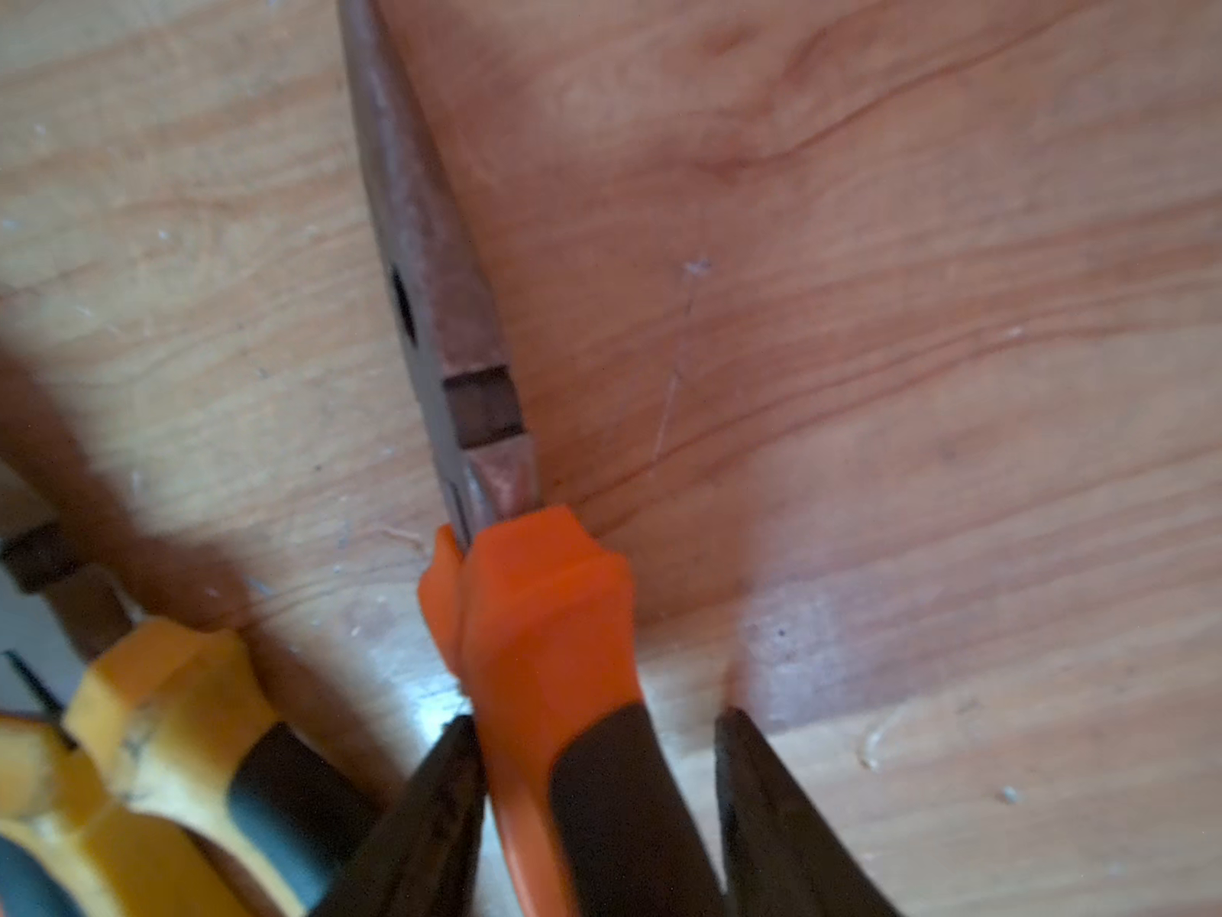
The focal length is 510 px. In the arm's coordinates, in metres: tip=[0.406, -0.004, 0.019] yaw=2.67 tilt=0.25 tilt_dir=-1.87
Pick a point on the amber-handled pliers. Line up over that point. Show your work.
Amber-handled pliers: pixel (601, 848)
Where the gripper would land: (603, 722)
Offset right in the picture ≈ 0.001 m
Offset up in the picture ≈ 0.014 m (as if seen from straight overhead; perspective puts the point's pixel below the landing spot)
Picture right, in the arm's axes = (cos(yaw), sin(yaw)) = (cos(2.67), sin(2.67)) = (-0.891, 0.454)
Picture up, in the arm's axes = (-sin(yaw), cos(yaw)) = (-0.454, -0.891)
Move = offset right * picture right + offset up * picture up = 0.001 * (-0.891, 0.454) + 0.014 * (-0.454, -0.891) = (-0.007, -0.012) m
Goal = tip + move = (0.406, -0.004) + (-0.007, -0.012) = (0.399, -0.016) m
Distance to move = sqrt((-0.007)^2 + (-0.012)^2) = 0.014 m
Lined up before moving (within 0.02 m)? 0.014 < 0.02, so yes
